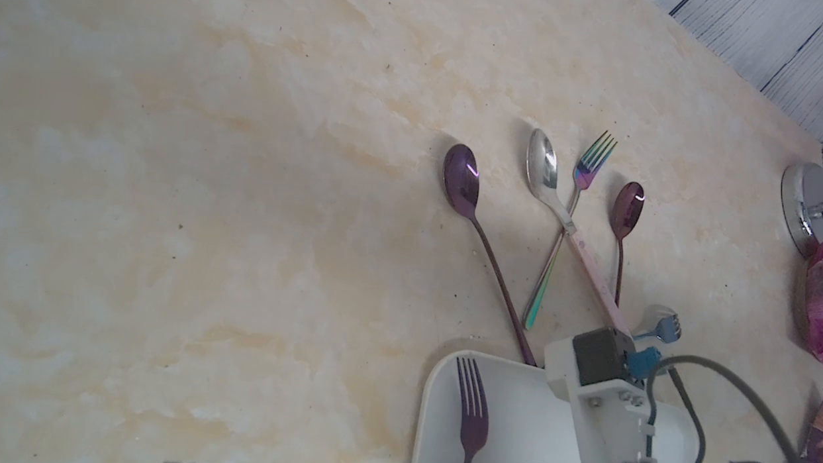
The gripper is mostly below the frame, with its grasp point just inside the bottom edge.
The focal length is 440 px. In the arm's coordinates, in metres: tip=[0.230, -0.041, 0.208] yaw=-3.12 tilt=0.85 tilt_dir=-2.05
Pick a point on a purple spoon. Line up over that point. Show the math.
Purple spoon: at (460, 159)
Going straight down, the gripper lands at: (226, 380)
Error right in the image ≈ 0.163 m
Error up in the image ≈ 0.151 m
Image right, in the arm's axes = (cos(yaw), sin(yaw)) = (cos(-3.12), sin(-3.12)) = (-1.000, -0.022)
Image up, in the arm's axes = (-sin(yaw), cos(yaw)) = (0.022, -1.000)
Move = error right · image right + error up · image up = 0.163 · (-1.000, -0.022) + 0.151 · (0.022, -1.000) = (-0.160, -0.155) m
Goal = tip + move = (0.230, -0.041) + (-0.160, -0.155) = (0.070, -0.196) m
Length of the move = √((-0.160)² + (-0.155)²) = 0.223 m
Lined up before the move (within 0.02 m)? 0.223 ≥ 0.02, so no
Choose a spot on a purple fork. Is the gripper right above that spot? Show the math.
Purple fork: at (473, 433)
Going straight down, the gripper lands at: (226, 380)
Error right in the image ≈ 0.170 m
Error up in the image ≈ -0.040 m
Image right, in the arm's axes = (cos(yaw), sin(yaw)) = (cos(-3.12), sin(-3.12)) = (-1.000, -0.022)
Image up, in the arm's axes = (-sin(yaw), cos(yaw)) = (0.022, -1.000)
Move = error right · image right + error up · image up = 0.170 · (-1.000, -0.022) + (-0.040) · (0.022, -1.000) = (-0.171, 0.036) m
Goal = tip + move = (0.230, -0.041) + (-0.171, 0.036) = (0.059, -0.005) m
Length of the move = √((-0.171)² + 0.036²) = 0.175 m
Lined up (within 0.02 m)? 0.175 ≥ 0.02, so no
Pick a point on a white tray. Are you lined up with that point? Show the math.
White tray: at (531, 419)
Going straight down, the gripper lands at: (226, 380)
Error right in the image ≈ 0.228 m
Error up in the image ≈ -0.036 m
Image right, in the arm's axes = (cos(yaw), sin(yaw)) = (cos(-3.12), sin(-3.12)) = (-1.000, -0.022)
Image up, in the arm's axes = (-sin(yaw), cos(yaw)) = (0.022, -1.000)
Move = error right · image right + error up · image up = 0.228 · (-1.000, -0.022) + (-0.036) · (0.022, -1.000) = (-0.229, 0.031) m
Goal = tip + move = (0.230, -0.041) + (-0.229, 0.031) = (0.001, -0.010) m
Length of the move = √((-0.229)² + 0.031²) = 0.231 m
Lined up (within 0.02 m)? 0.231 ≥ 0.02, so no
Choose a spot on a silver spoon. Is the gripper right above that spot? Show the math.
Silver spoon: at (539, 165)
Going straight down, the gripper lands at: (226, 380)
Error right in the image ≈ 0.257 m
Error up in the image ≈ 0.162 m
Image right, in the arm's axes = (cos(yaw), sin(yaw)) = (cos(-3.12), sin(-3.12)) = (-1.000, -0.022)
Image up, in the arm's axes = (-sin(yaw), cos(yaw)) = (0.022, -1.000)
Move = error right · image right + error up · image up = 0.257 · (-1.000, -0.022) + 0.162 · (0.022, -1.000) = (-0.253, -0.168) m
Goal = tip + move = (0.230, -0.041) + (-0.253, -0.168) = (-0.023, -0.209) m
Length of the move = √((-0.253)² + (-0.168)²) = 0.304 m
Lined up (within 0.02 m)? 0.304 ≥ 0.02, so no
